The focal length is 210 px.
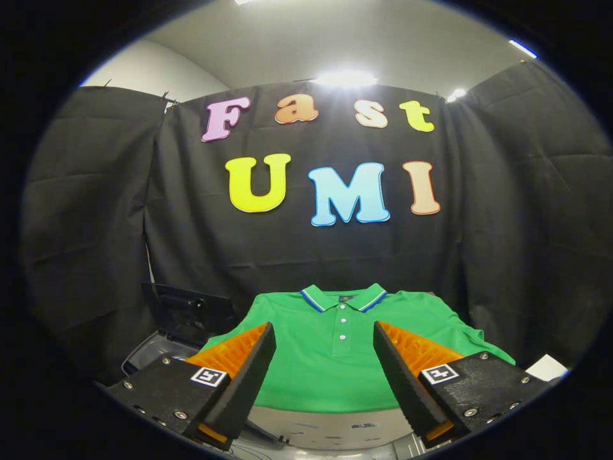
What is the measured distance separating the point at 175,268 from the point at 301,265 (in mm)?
649

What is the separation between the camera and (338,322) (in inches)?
11.87

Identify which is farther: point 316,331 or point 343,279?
point 343,279

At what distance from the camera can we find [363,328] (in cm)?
27.6

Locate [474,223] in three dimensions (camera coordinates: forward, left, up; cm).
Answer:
(73.5, -76.4, 4.6)

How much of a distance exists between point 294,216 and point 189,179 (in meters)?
0.604

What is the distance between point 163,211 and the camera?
89.6 centimetres

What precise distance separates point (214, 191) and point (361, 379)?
41.06 inches

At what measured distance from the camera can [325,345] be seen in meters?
0.241

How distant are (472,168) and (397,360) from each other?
1073mm

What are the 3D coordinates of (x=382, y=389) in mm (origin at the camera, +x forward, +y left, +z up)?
(140, -72, -186)

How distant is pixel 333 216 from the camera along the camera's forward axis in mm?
943

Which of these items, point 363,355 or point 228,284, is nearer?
point 363,355

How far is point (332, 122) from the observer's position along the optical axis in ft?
3.055

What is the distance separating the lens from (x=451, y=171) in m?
0.827

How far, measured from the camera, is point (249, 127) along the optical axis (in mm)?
969

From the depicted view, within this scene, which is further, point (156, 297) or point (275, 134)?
point (275, 134)
